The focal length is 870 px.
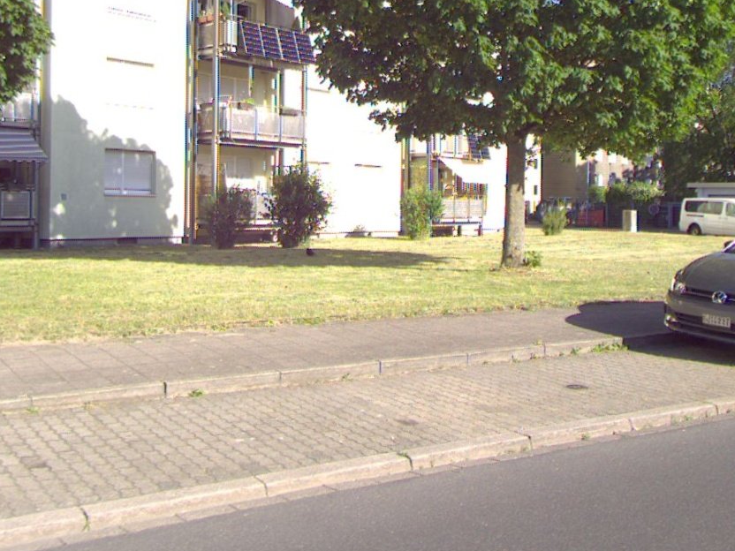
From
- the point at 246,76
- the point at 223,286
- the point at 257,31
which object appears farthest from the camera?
the point at 246,76

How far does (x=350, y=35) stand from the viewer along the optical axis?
15587mm

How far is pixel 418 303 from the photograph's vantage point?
35.7ft

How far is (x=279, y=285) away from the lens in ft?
40.7

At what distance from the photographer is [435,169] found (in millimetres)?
41608

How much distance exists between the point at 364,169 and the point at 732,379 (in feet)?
96.9

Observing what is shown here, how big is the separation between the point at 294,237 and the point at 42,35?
13.7m

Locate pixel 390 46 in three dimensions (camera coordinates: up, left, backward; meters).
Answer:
(4.43, -0.46, -17.29)

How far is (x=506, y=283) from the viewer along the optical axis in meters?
13.0

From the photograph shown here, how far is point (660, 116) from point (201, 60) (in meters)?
18.8

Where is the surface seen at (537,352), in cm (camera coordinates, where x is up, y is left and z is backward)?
(-71, -166, -891)

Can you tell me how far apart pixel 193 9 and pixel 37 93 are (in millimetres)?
6363

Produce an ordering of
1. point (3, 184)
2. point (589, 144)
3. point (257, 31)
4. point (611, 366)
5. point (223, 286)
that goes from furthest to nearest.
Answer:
point (257, 31)
point (3, 184)
point (589, 144)
point (223, 286)
point (611, 366)

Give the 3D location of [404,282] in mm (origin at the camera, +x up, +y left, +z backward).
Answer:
(-80, -516, -13082)

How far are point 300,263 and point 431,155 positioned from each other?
2438 cm

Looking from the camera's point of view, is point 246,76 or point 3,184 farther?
point 246,76

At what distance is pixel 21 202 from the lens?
24291mm

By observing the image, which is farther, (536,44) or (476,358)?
(536,44)

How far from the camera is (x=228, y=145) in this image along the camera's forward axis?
30.9 meters

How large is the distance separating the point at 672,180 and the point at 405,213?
39.0m

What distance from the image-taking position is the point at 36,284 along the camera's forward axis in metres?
12.3

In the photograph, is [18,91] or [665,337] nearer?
[665,337]

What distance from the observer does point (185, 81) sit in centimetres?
2868
